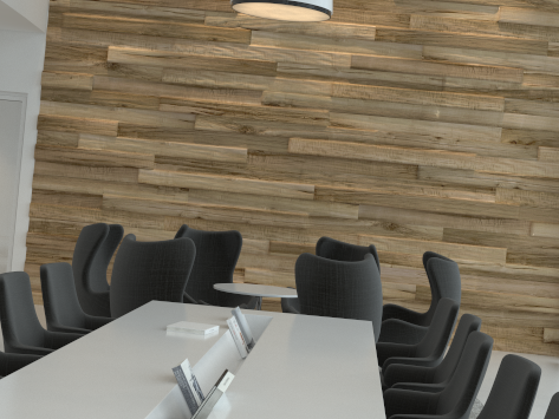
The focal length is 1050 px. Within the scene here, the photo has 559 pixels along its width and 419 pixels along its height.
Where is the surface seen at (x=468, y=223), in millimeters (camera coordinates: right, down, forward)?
(2127, 160, 11682)

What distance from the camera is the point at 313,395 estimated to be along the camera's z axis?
14.2 feet

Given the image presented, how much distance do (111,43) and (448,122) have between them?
3937mm

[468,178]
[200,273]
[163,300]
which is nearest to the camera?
[163,300]

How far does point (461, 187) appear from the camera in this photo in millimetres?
11671

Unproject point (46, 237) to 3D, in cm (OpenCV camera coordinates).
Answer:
(-264, 32, 1216)

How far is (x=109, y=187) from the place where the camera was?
12.1 meters

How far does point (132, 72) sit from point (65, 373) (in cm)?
806

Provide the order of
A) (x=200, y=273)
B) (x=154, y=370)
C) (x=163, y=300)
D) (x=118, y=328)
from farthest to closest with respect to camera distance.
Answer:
(x=200, y=273) → (x=163, y=300) → (x=118, y=328) → (x=154, y=370)

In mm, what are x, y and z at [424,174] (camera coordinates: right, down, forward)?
(1635, -399, 11700)

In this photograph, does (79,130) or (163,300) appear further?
(79,130)

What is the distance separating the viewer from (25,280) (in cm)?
608

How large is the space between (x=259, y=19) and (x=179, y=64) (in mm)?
1045

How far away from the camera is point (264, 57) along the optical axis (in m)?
11.9

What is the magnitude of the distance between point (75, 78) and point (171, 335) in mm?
7019

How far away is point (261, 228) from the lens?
11.9 m

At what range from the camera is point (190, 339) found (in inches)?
220

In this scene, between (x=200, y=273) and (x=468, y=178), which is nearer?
(x=200, y=273)

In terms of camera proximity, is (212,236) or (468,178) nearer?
(212,236)

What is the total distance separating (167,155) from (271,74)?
58.9 inches

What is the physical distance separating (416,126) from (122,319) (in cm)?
630

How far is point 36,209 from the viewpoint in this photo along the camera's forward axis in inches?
480

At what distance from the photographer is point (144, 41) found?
1205cm
